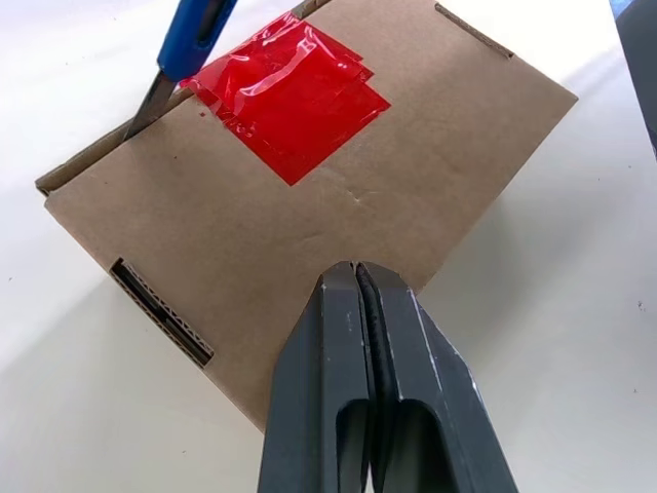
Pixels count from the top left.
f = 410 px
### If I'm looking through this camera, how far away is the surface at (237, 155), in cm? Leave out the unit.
11.7

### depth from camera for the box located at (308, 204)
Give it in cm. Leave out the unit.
11.3

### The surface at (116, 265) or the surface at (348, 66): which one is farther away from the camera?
surface at (348, 66)

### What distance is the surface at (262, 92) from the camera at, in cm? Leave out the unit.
12.7

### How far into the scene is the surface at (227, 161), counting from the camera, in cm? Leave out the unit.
11.6

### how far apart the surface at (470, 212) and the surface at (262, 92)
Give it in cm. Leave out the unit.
7.4

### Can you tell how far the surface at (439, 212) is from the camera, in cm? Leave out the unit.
11.5

